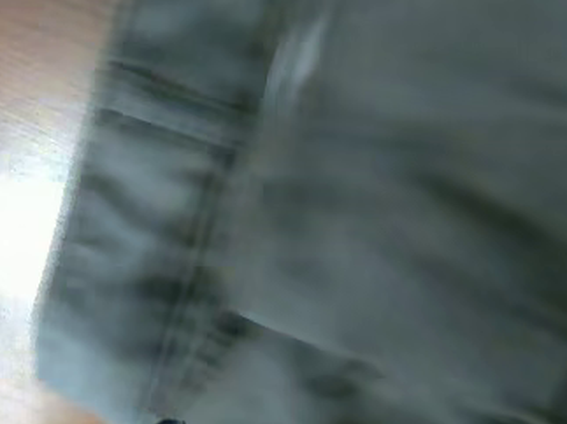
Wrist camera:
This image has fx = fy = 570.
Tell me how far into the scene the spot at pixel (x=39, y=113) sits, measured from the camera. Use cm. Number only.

20.1

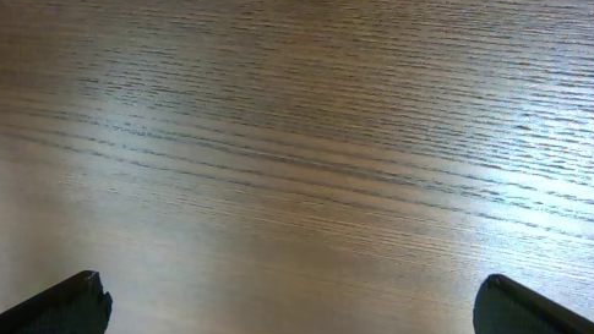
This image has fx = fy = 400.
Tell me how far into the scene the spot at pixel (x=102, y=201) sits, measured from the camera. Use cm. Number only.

23.2

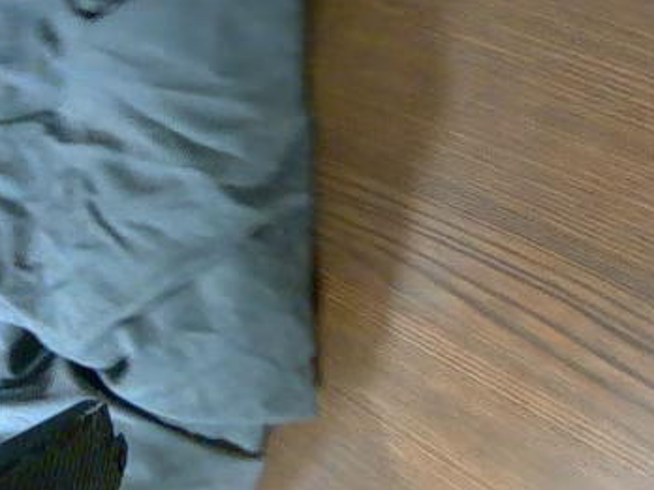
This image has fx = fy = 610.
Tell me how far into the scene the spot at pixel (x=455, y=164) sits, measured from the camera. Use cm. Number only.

24.0

